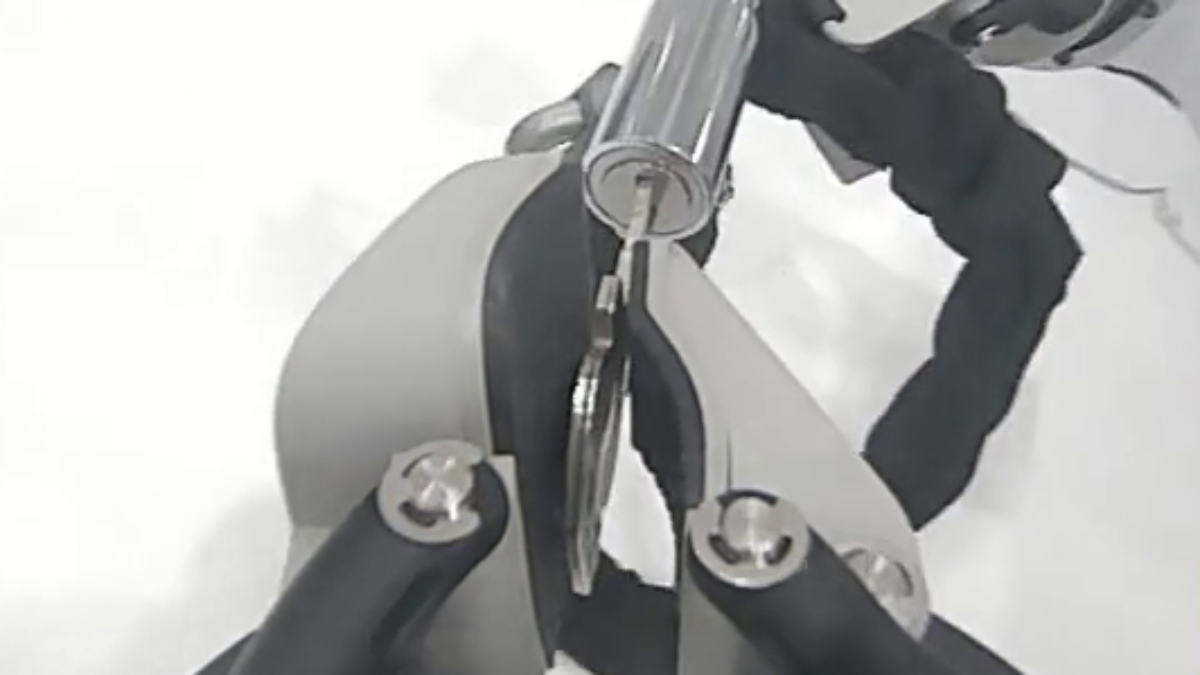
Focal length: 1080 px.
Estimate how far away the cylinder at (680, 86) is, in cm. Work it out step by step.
Real size: about 1.7 cm
Edges: (621, 71), (739, 101)
Apparent size = sqrt((739 - 621)^2 + (101 - 71)^2) = 122 px
Distance = focal length * real size / apparent size = 1080 * 1.7 / 122 = 15.0 cm
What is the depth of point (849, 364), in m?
0.480
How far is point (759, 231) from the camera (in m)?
0.510
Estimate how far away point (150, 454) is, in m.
0.328
